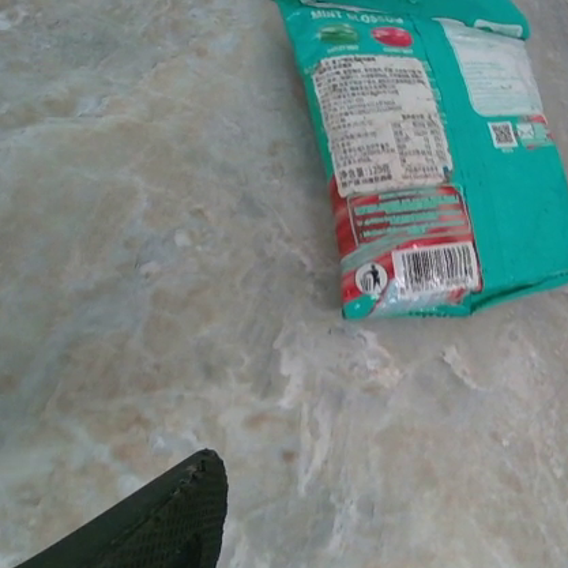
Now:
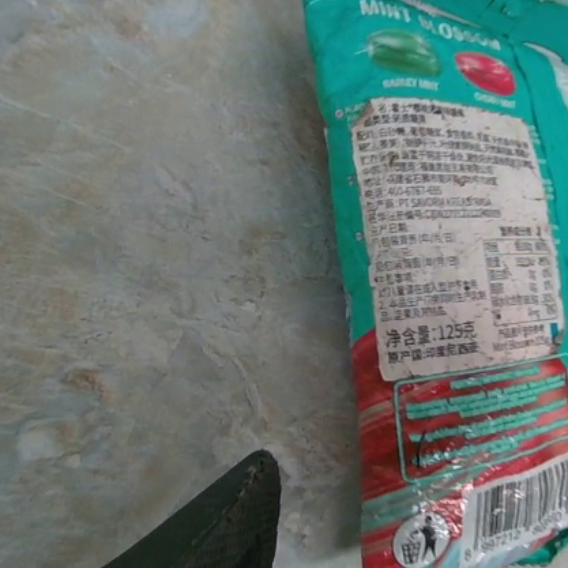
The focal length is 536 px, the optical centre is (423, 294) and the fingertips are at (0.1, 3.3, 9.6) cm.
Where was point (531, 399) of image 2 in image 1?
[432, 206]
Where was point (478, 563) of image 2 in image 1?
[411, 298]
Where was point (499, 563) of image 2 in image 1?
[425, 301]
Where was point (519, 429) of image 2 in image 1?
[425, 222]
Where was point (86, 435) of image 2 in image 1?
[202, 237]
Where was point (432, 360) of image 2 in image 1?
[366, 184]
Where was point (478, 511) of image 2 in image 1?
[404, 265]
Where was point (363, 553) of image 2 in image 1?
[341, 288]
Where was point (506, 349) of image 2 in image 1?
[411, 178]
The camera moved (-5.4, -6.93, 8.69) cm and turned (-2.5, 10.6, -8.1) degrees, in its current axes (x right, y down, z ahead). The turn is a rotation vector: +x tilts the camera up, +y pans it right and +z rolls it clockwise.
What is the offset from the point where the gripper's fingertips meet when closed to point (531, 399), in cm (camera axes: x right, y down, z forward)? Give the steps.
Same point in image 1: (432, 206)
Lens distortion: small
Corrected for the turn = (432, 206) rotated by (2.5, -10.6, 8.1) degrees = (346, 176)
Shift in y = 176 − 399 = -223 px
Pixels from centre = 176 − 294 = -118 px
Depth = (focal length × move down − pixels from centre × move ahead) ÷ shift = (536 × (-6.93) − (-118) × 8.69) ÷ (-223) = (-3714.48 − (-1025.42)) ÷ (-223) = -2689.06 ÷ (-223) = 12.1 cm
Right of the camera = (x − centre x) × depth ÷ focal length = (531 − 423) × 12.1 ÷ 536 = 2.4 cm
Down from the camera = (y − centre y) × depth ÷ focal length = (399 − 294) × 12.1 ÷ 536 = 2.4 cm
From the fingertips = (right, down, depth) − fingertips = (2.4, 2.4, 12.1) − (0.1, 3.3, 9.6) = (2.3, -0.9, 2.5) cm
Is that point where the fingertips would close? no
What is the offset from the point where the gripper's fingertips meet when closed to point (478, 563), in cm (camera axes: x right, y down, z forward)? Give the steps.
Same point in image 1: (411, 298)
Lens distortion: small
Corrected for the turn = (411, 298) rotated by (2.5, -10.6, 8.1) degrees = (312, 266)
Shift in y = 266 − 563 = -297 px
Pixels from centre = 266 − 294 = -28 px
Depth = (focal length × move down − pixels from centre × move ahead) ÷ shift = (536 × (-6.93) − (-28) × 8.69) ÷ (-297) = (-3714.48 − (-243.32)) ÷ (-297) = -3471.16 ÷ (-297) = 11.7 cm
Right of the camera = (x − centre x) × depth ÷ focal length = (478 − 423) × 11.7 ÷ 536 = 1.2 cm
Down from the camera = (y − centre y) × depth ÷ focal length = (563 − 294) × 11.7 ÷ 536 = 5.9 cm
From the fingertips = (right, down, depth) − fingertips = (1.2, 5.9, 11.7) − (0.1, 3.3, 9.6) = (1.1, 2.6, 2.1) cm
Is that point where the fingertips would close? no
